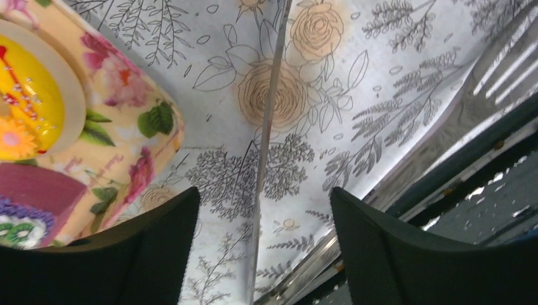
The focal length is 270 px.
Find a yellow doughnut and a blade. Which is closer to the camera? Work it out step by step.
Yellow doughnut: at (32, 120), depth ≈ 12.5 cm
Blade: at (275, 72), depth ≈ 14.9 cm
Compare the depths: 12.5 < 14.9
Closer: yellow doughnut
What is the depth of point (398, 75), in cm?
14.9
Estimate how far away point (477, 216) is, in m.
0.189
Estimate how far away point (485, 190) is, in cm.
18.0
